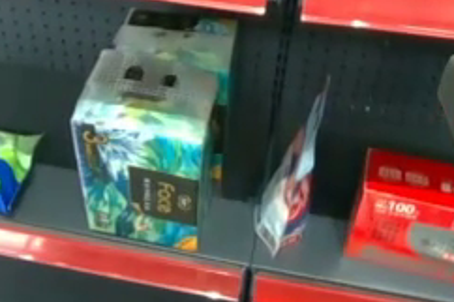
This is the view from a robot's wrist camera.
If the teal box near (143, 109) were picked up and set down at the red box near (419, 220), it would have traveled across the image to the right.
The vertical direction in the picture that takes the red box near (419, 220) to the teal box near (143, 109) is up.
